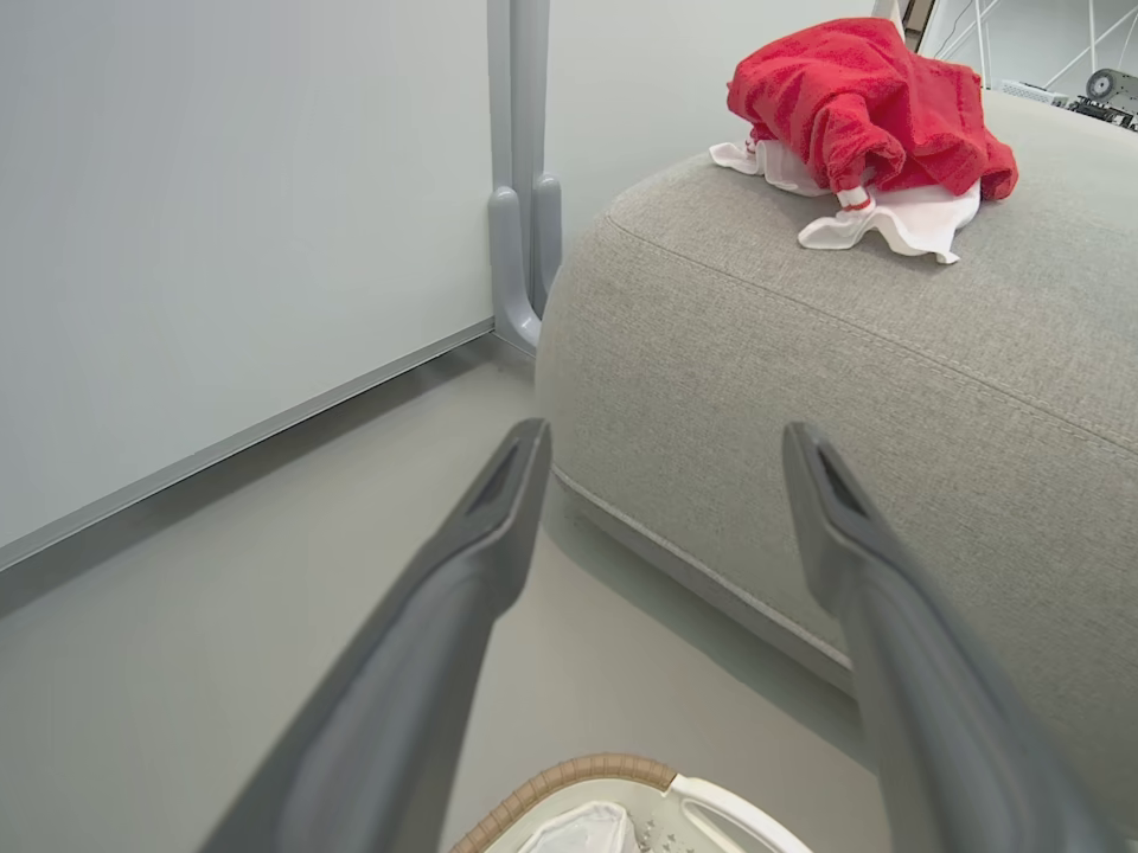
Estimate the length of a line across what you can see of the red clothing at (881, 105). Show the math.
True span ~ 16.5 cm
Edges: (728, 98), (981, 110)
Span in pixels = sqrt((981 - 728)**2 + (110 - 98)**2) = 253 px
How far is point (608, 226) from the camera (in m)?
0.40
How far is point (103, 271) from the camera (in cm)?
38.2
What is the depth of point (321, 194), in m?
0.48
